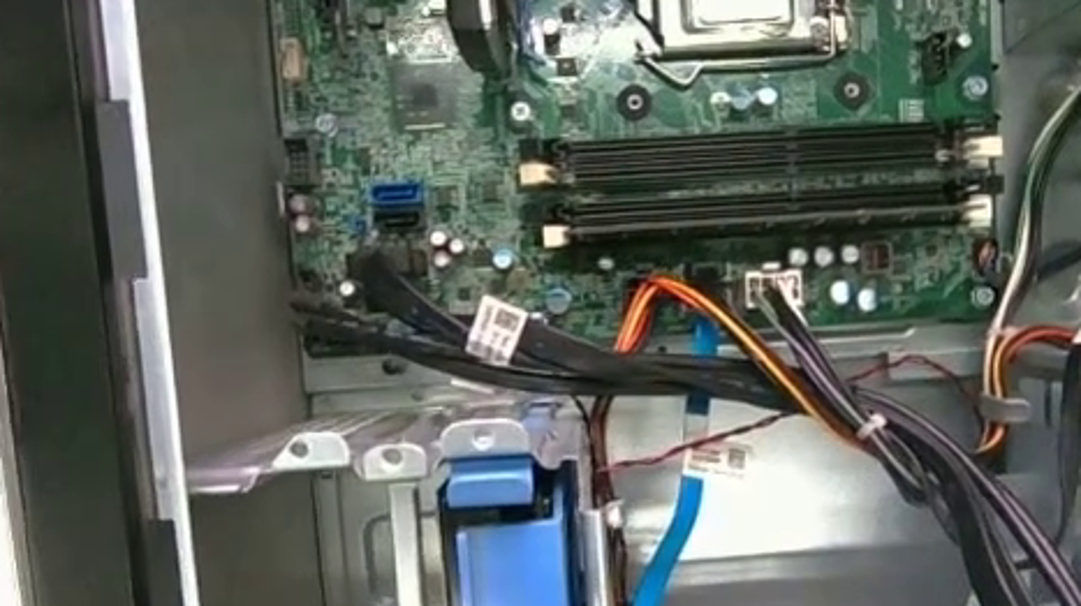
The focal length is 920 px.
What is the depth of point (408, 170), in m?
0.314
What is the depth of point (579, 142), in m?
0.309
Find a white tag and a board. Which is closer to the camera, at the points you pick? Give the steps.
White tag: pixel (496, 327), depth ≈ 24.8 cm
Board: pixel (383, 107), depth ≈ 31.2 cm
Depths: 24.8 < 31.2
Closer: white tag
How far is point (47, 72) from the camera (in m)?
0.157
